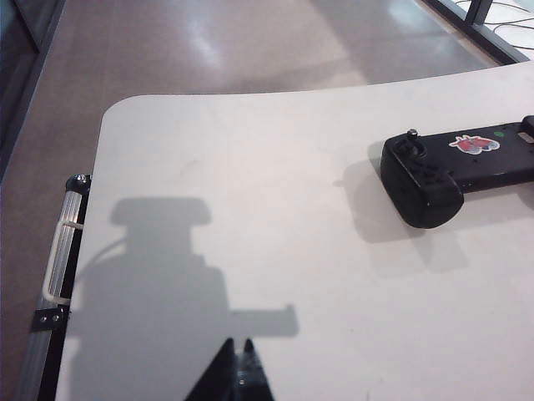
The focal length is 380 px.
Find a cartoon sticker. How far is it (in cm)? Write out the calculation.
Pixel: (473, 145)
Endpoints: (450, 143), (499, 146)
Apparent size = √((499 − 450)² + (146 − 143)²) = 49 px
True size ≈ 5.0 cm
Distance = focal length × true size ÷ apparent size = 380 × 5.0 ÷ 49 = 38.8 cm
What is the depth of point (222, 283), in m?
0.32
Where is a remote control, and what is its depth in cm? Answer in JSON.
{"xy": [427, 171], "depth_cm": 34.9}
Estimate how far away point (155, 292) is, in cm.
31.5
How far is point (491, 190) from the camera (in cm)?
39.5
